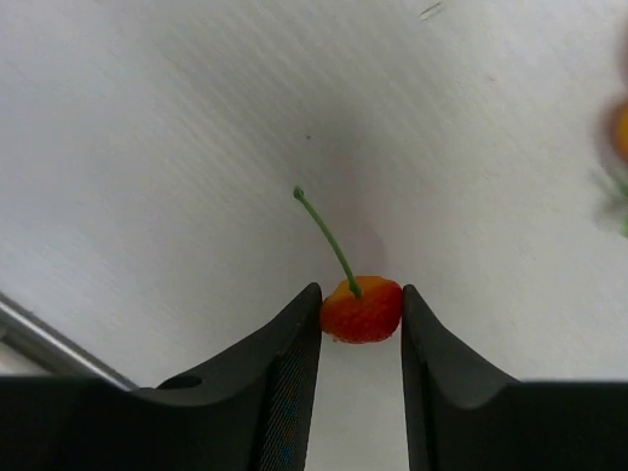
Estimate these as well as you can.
(1) How far is the single small red cherry from the end of the gripper fingers, in inches?
Solution: 0.4 inches
